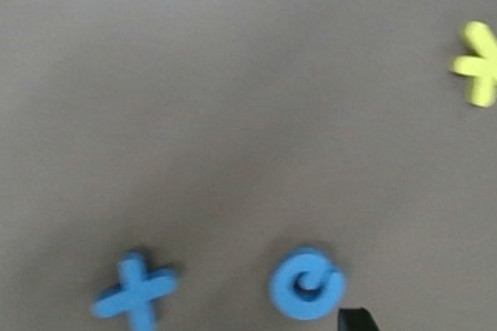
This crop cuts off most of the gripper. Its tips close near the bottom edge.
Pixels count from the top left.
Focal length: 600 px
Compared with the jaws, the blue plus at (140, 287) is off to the left.
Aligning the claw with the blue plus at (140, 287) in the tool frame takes 1.6 cm to the left and 3.5 cm down.
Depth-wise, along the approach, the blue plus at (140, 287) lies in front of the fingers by 9.8 cm.
